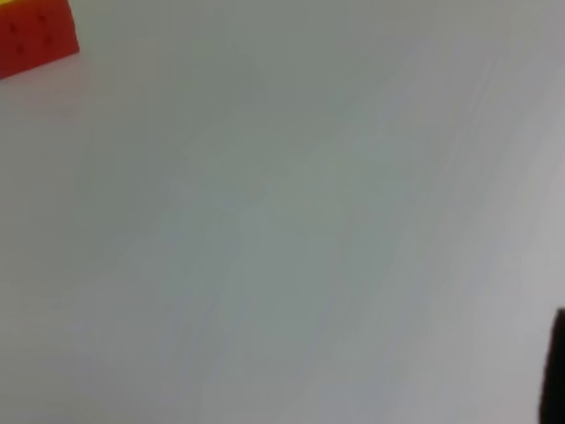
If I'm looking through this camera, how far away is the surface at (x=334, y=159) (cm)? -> 46.0 centimetres
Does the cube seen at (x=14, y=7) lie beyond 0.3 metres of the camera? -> yes
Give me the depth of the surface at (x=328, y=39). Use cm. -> 51.4 centimetres
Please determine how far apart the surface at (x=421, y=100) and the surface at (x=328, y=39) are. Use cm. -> 7.2 centimetres
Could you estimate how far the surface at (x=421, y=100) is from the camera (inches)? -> 19.3 inches
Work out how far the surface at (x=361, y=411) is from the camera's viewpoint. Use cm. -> 38.0 centimetres
